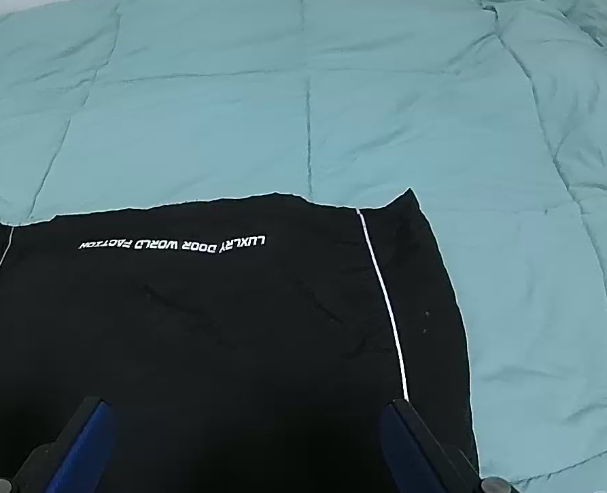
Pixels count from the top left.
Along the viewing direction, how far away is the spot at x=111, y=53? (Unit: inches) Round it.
26 inches
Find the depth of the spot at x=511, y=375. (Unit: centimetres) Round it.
38 centimetres
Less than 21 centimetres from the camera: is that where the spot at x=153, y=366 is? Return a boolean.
False
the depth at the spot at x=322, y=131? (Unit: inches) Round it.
22 inches
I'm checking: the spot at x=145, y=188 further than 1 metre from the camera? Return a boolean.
False
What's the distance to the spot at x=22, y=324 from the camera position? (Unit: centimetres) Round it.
30 centimetres
